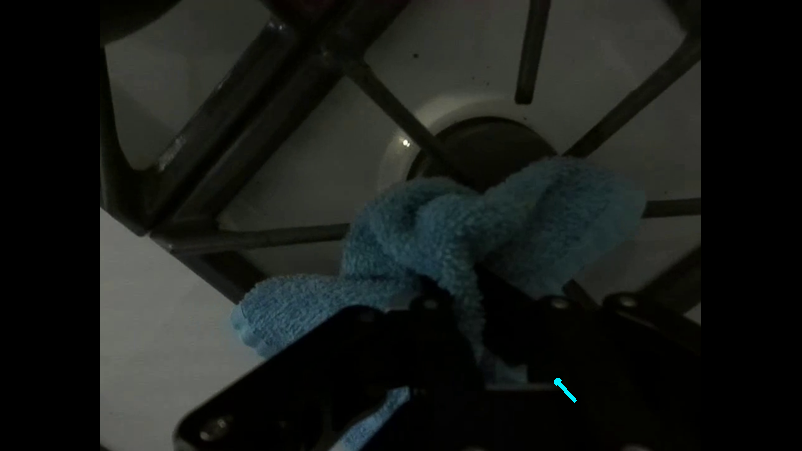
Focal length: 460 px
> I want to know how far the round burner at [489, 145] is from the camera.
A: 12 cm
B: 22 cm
B
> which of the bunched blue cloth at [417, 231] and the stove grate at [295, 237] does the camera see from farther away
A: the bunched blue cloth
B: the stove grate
B
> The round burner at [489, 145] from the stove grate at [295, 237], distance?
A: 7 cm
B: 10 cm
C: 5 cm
B
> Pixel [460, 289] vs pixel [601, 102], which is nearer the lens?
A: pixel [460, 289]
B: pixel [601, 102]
A
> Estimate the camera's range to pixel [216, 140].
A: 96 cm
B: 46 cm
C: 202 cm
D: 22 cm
D
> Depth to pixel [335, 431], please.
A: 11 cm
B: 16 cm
A
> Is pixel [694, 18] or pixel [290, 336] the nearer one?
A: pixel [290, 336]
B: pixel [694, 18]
A
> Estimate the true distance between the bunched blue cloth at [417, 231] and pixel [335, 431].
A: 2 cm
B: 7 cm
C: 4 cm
B
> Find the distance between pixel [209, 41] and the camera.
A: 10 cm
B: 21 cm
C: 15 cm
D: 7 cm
B
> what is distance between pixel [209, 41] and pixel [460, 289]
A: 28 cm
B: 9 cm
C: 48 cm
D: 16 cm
D
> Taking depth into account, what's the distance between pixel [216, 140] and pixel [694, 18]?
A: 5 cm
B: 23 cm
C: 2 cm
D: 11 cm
B
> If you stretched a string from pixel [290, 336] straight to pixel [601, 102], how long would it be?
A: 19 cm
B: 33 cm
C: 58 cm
A
